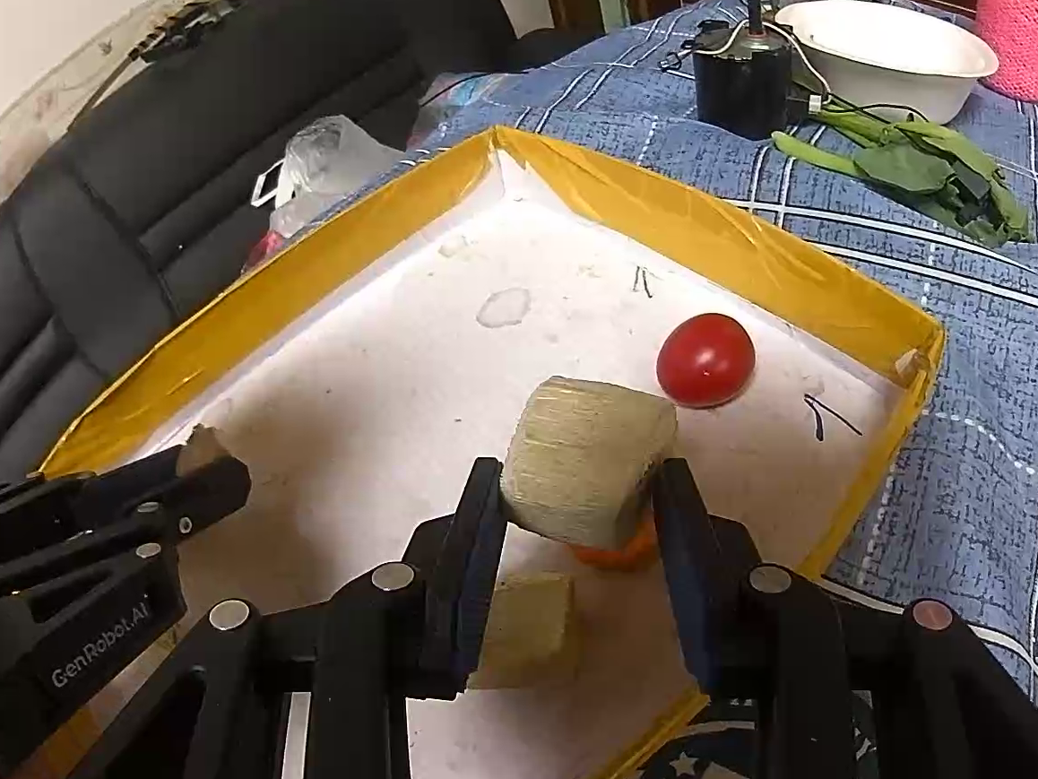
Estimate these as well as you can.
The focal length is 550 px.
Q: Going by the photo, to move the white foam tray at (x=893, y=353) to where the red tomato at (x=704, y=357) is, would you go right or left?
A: left
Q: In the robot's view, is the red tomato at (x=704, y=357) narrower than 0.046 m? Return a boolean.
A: True
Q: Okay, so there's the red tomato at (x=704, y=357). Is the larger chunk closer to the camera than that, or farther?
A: closer
